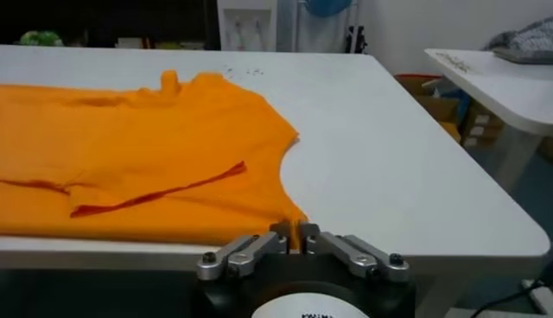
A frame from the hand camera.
Does the spot at (28, 203) lie beyond 10 cm of the camera? Answer: yep
How do the shirt at (148, 165) and the spot at (502, 157) compare, which is closer to the camera? Answer: the shirt at (148, 165)
Is the spot at (150, 15) at a shallower depth than the spot at (52, 213)? Answer: nope
Is the spot at (103, 229) more distant from the camera than 9.6 cm? Answer: yep
If you measured straight from the shirt at (148, 165) to the spot at (150, 15) with a ruler, what would you get? Answer: 181.6 cm
Distance, the spot at (52, 213) to the spot at (492, 204)? Answer: 41.0 cm
Please report the distance between the lens and the spot at (308, 168). Answer: 31.6 cm
